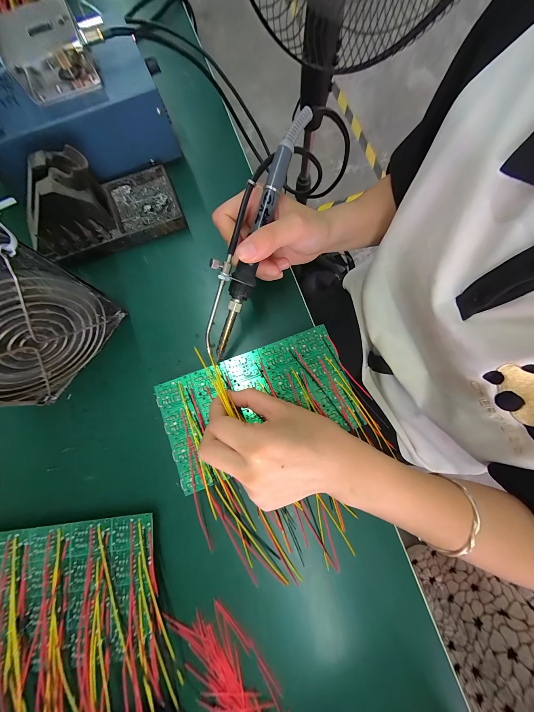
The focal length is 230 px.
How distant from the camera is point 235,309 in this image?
206 millimetres

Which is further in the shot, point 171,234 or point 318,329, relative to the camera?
point 171,234

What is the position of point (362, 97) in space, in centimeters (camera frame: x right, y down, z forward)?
(49.8, -133.8, 120.3)

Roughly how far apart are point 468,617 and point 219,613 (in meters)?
0.579

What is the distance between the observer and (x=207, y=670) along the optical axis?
0.191 metres

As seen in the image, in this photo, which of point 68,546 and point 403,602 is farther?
point 403,602

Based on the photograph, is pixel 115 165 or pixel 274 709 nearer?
pixel 274 709

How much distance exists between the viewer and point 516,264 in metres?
0.161

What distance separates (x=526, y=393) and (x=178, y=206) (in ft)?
1.168

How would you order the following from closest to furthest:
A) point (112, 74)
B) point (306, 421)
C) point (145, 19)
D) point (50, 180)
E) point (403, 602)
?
point (306, 421), point (50, 180), point (112, 74), point (403, 602), point (145, 19)

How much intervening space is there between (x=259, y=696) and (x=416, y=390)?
1.046 feet

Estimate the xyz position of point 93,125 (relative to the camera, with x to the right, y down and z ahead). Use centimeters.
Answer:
(-16.5, -22.0, 22.1)

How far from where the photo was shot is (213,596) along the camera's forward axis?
0.201 m

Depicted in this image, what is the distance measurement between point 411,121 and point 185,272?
1693 millimetres

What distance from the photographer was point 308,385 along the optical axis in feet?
0.726

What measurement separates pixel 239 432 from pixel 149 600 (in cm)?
16.6

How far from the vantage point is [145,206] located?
0.862 feet

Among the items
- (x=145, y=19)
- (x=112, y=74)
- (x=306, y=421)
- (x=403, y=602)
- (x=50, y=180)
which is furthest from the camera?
(x=145, y=19)

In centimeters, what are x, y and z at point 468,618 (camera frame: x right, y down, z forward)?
(39.2, 51.1, 45.2)

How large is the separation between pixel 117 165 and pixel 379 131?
5.092 ft

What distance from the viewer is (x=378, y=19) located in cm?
35.0

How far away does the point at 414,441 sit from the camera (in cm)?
35.1

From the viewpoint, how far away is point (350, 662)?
8.89 inches
